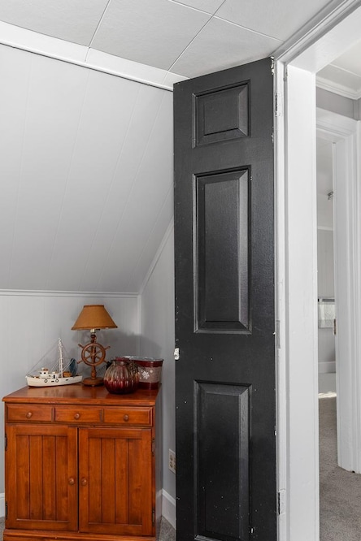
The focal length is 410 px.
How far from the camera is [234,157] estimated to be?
1.60 metres

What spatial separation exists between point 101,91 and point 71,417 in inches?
59.5

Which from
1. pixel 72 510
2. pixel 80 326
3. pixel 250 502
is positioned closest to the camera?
pixel 250 502

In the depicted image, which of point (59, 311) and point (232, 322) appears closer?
point (232, 322)

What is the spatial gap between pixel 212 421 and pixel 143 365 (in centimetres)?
80

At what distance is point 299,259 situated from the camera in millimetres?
1551

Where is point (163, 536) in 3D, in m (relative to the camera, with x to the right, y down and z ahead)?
(-0.09, 1.41, 2.08)

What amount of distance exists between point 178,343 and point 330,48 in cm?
119

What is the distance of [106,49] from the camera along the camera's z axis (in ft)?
5.19

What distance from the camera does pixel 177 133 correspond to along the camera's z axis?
172 cm

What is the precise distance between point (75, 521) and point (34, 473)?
1.00 ft

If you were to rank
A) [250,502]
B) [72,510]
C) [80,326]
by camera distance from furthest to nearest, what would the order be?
1. [80,326]
2. [72,510]
3. [250,502]

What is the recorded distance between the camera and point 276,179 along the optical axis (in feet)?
5.06

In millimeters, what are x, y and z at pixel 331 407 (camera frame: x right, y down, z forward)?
(1522, 1396, 4184)

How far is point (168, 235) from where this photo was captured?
2419mm

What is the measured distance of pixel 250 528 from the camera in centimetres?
146

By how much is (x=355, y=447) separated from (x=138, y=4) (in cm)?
246

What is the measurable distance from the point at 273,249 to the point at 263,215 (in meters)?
0.13

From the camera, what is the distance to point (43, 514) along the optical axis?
76.0 inches

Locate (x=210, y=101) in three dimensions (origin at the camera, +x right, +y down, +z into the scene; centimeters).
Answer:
(12, -66, 168)

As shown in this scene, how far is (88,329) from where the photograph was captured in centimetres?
239

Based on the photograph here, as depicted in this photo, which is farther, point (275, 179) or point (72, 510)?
point (72, 510)
